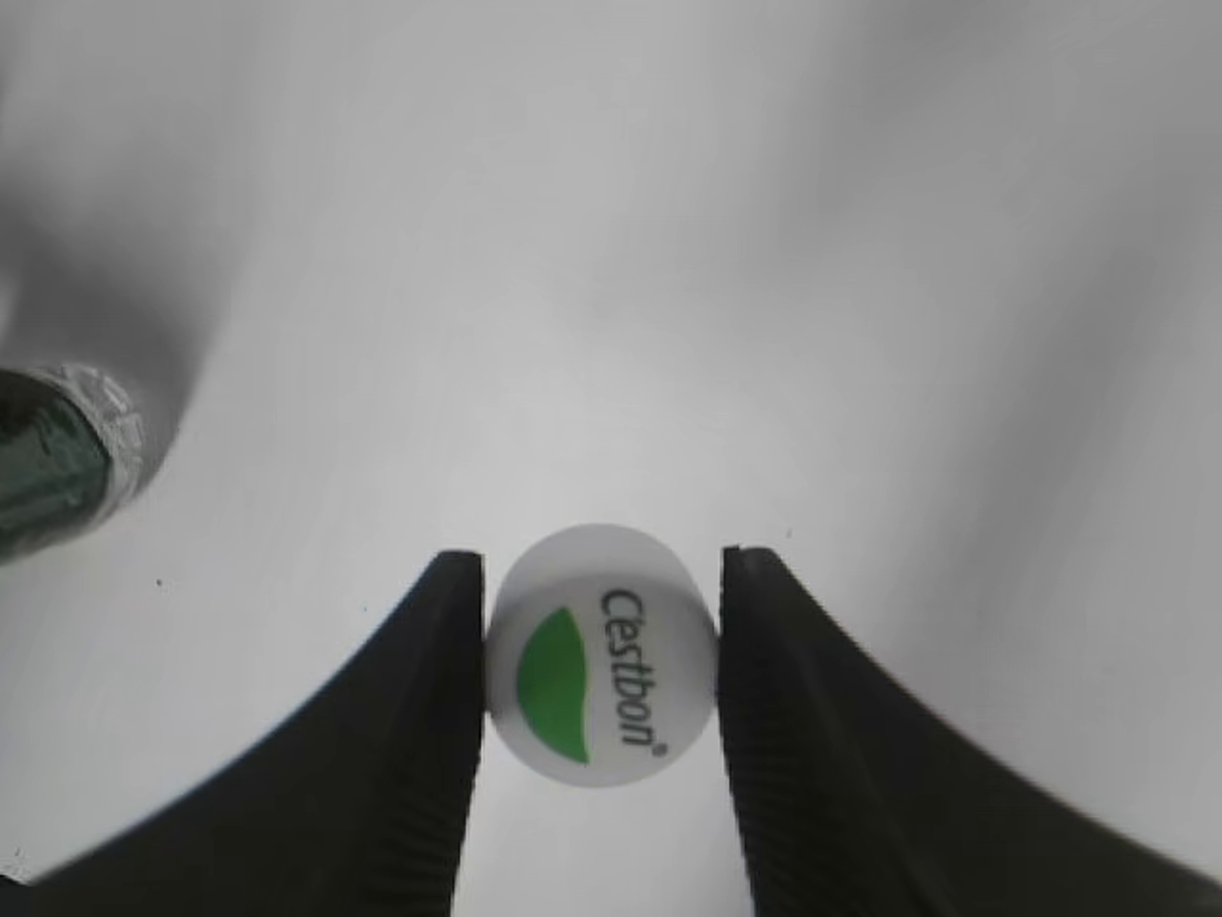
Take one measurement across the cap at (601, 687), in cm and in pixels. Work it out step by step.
True span ≈ 3.3 cm
Edges: (601, 524), (601, 788)
Span in the image = 788 - 524 = 264 px
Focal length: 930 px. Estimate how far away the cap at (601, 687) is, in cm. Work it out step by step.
Distance from the camera = focal length · true span / span in the image = 930 · 3.3 / 264 = 11.6 cm
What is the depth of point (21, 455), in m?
0.24
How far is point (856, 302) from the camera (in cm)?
26.4
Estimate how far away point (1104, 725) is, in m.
0.27
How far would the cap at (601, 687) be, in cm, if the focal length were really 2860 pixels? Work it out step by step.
Distance from the camera = focal length · true span / span in the image = 2860 · 3.3 / 264 = 35.8 cm
